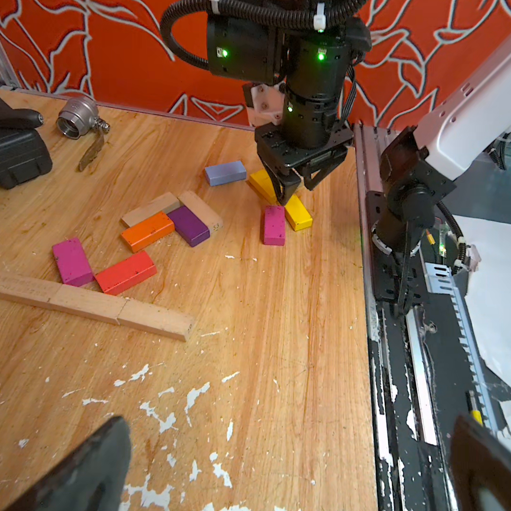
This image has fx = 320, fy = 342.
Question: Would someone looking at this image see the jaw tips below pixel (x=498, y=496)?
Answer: no

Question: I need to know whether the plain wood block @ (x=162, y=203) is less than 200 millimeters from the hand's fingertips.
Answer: no

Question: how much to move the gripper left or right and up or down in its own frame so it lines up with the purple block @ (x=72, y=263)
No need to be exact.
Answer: 255 millimeters left / 97 millimeters down

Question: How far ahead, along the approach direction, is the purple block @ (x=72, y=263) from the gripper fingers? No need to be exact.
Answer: 267 millimeters

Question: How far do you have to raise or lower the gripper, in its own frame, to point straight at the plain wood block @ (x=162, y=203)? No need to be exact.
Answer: 65 millimeters down

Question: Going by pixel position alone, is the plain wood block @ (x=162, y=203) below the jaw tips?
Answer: no

